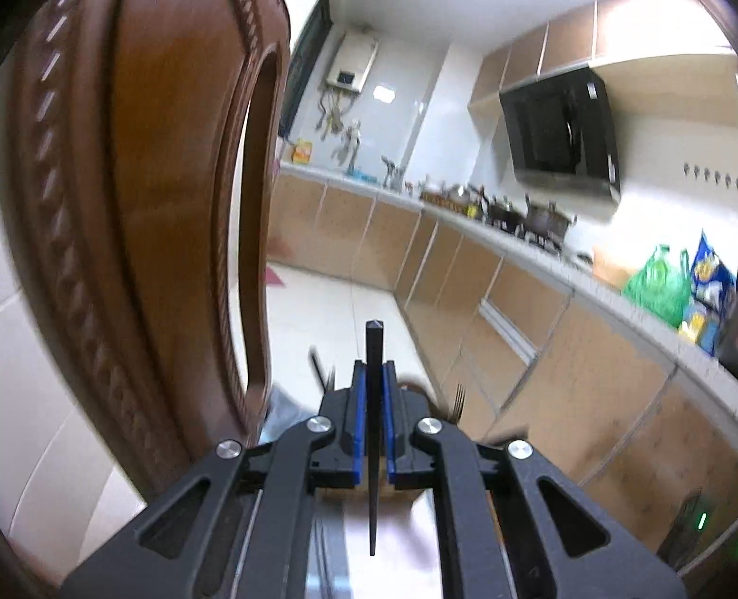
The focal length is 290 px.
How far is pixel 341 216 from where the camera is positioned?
2.08 meters

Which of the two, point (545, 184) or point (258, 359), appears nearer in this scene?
point (258, 359)

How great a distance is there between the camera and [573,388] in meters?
0.60

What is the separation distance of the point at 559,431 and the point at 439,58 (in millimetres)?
3003

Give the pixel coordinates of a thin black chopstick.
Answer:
(373,339)

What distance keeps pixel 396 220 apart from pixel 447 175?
670mm

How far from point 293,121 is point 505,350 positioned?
2.49 m

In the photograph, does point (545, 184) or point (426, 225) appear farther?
point (426, 225)

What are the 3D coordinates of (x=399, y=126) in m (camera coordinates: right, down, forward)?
(0.271, -1.554, 2.304)

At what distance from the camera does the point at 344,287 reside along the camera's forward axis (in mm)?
2201

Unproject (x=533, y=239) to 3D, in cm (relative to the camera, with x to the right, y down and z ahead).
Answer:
(77.7, -28.5, 121.1)

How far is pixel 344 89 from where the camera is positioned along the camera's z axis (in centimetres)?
215.5

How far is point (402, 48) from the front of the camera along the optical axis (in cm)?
199.9

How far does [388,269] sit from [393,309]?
1.119 ft

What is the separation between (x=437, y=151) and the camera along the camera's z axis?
219.7cm

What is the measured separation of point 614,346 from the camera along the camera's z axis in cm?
50.3

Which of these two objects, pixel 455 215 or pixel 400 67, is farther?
pixel 400 67

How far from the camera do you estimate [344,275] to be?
222.9 cm
